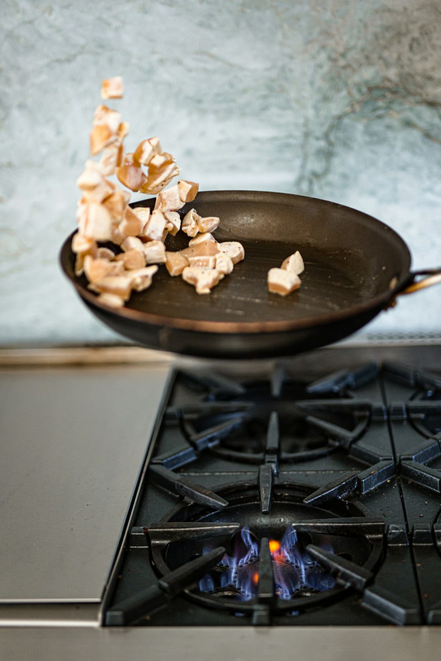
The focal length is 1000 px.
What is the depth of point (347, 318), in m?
0.851
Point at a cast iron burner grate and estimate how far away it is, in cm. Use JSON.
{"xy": [259, 556], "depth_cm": 93.6}
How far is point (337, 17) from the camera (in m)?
1.170
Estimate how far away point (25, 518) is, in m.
1.038
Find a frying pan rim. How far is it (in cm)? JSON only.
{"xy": [250, 325], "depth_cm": 83.1}
